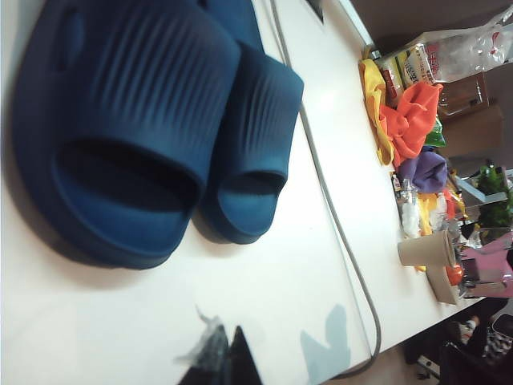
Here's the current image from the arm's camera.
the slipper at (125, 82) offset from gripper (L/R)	0.06 metres to the left.
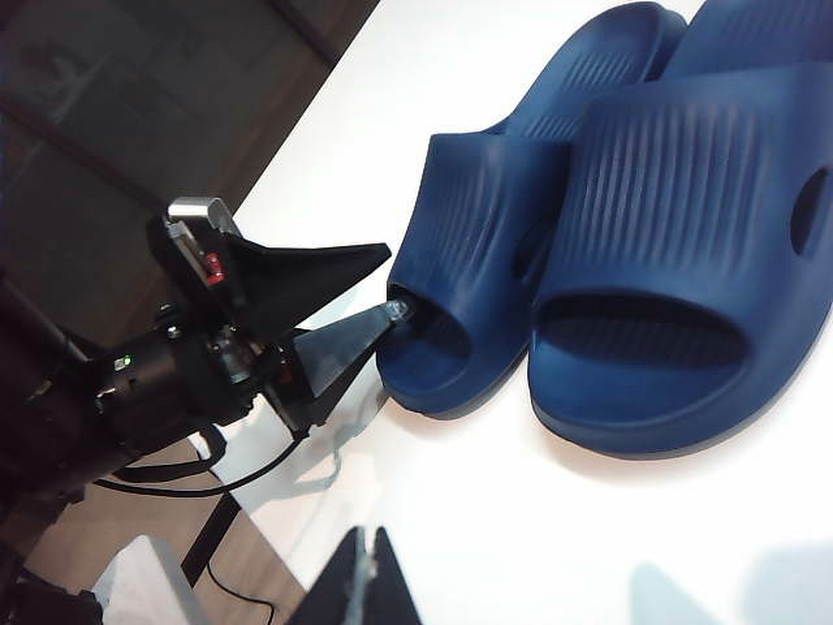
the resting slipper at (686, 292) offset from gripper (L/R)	0.10 metres to the right.
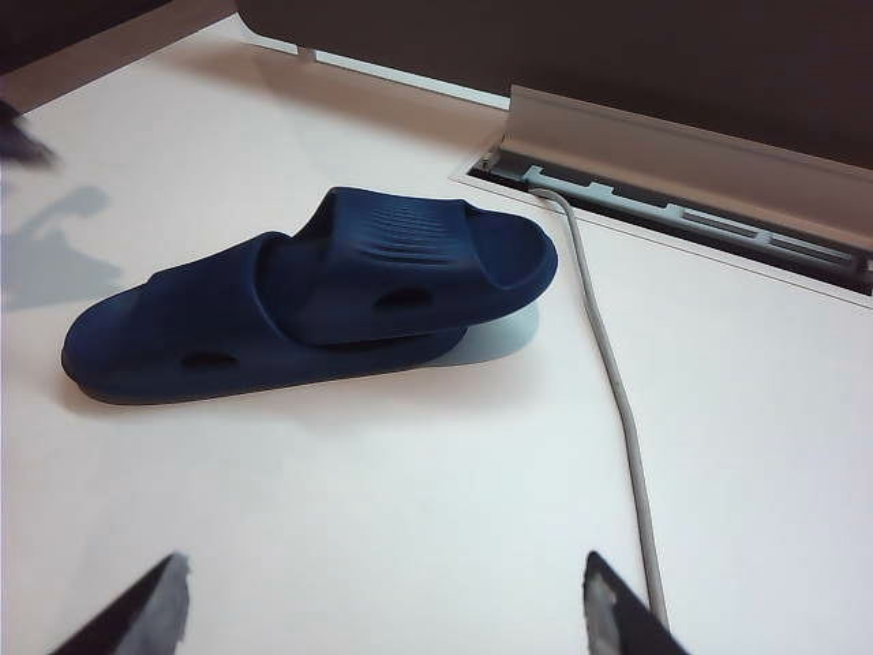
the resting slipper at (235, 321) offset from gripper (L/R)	0.13 metres to the left.
